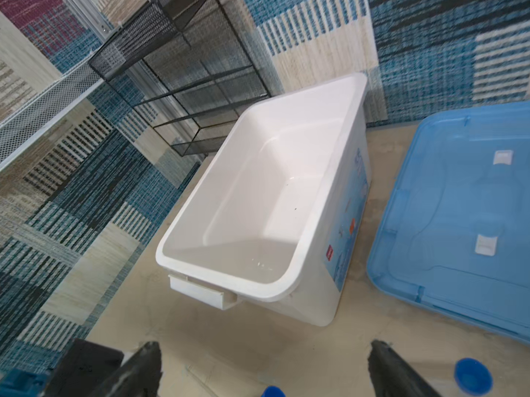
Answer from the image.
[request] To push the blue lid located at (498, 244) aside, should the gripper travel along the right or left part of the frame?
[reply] right
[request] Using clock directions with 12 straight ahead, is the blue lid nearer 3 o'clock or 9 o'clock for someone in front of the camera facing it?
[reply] 9 o'clock
